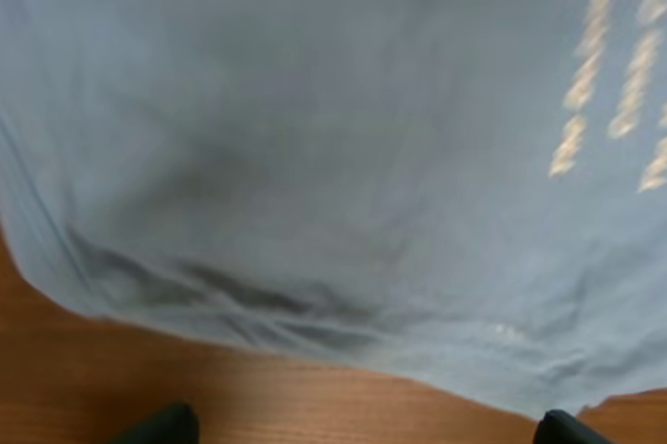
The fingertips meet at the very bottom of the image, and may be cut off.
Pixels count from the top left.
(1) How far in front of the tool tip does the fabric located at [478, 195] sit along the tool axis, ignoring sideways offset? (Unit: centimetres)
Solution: Approx. 10.9 centimetres.
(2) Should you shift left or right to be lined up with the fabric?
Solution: Right, as far as I can tell.
